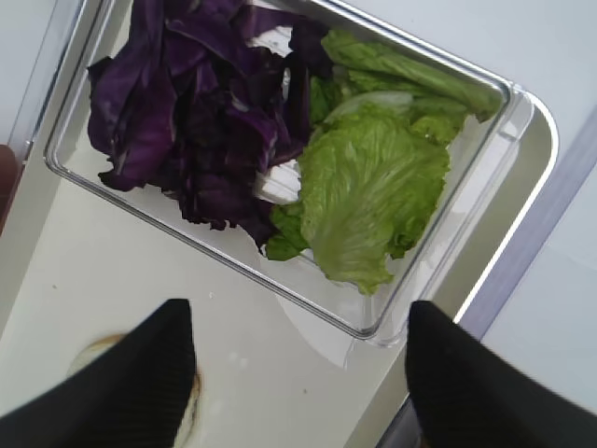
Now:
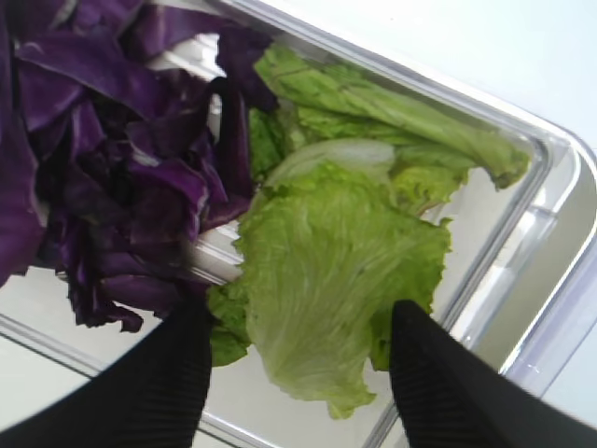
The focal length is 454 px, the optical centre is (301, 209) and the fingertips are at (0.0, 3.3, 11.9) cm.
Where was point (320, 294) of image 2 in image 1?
[358, 194]
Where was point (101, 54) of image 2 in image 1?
[220, 29]
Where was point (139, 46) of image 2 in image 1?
[237, 32]
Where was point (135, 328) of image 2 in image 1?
[221, 227]
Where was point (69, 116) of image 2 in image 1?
[195, 70]
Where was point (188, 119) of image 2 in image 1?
[271, 78]
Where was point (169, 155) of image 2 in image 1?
[255, 104]
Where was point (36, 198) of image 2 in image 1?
[172, 120]
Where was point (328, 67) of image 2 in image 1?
[370, 43]
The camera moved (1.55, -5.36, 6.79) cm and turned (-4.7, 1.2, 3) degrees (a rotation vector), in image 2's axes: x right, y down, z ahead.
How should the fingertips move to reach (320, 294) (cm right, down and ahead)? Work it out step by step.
In image 1: (358, 194)
Lens distortion: small
With the camera's turn undone = (358, 194) rotated by (4.7, -1.2, -3) degrees = (347, 154)
Shift in y = 154 - 294 = -140 px
Pixels from centre = 154 - 209 = -55 px
Depth = (focal length × move down - pixels from centre × move ahead) / shift = (454 × (-5.36) - (-55) × 6.79) / (-140) = (-2433.44 - (-373.45)) / (-140) = -2059.99 / (-140) = 14.7 cm
Right of the camera = (x - centre x) × depth / focal length = (320 - 301) × 14.7 / 454 = 0.6 cm
Down from the camera = (y - centre y) × depth / focal length = (294 - 209) × 14.7 / 454 = 2.8 cm
Offset = (right, down, depth) - fingertips = (0.6, 2.8, 14.7) - (0.0, 3.3, 11.9) = (0.6, -0.5, 2.8) cm
Would closing now pinch that exact spot? no
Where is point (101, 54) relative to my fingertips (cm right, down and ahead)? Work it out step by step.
In image 1: (220, 29)
Lens distortion: small
With the camera's turn undone = (220, 29) rotated by (4.7, -1.2, -3) degrees = (196, -12)
Shift in x = 196 - 101 = 95 px
Pixels from centre = 196 - 301 = -105 px
Depth = (focal length × move right - pixels from centre × move ahead) / shift = (454 × 1.55 - (-105) × 6.79) / 95 = (703.7 - (-712.95)) / 95 = 1416.65 / 95 = 14.9 cm
Right of the camera = (x - centre x) × depth / focal length = (101 - 301) × 14.9 / 454 = -6.6 cm
Down from the camera = (y - centre y) × depth / focal length = (54 - 209) × 14.9 / 454 = -5.1 cm
Offset = (right, down, depth) - fingertips = (-6.6, -5.1, 14.9) - (0.0, 3.3, 11.9) = (-6.6, -8.4, 3.0) cm
Would closing now pinch that exact spot? no
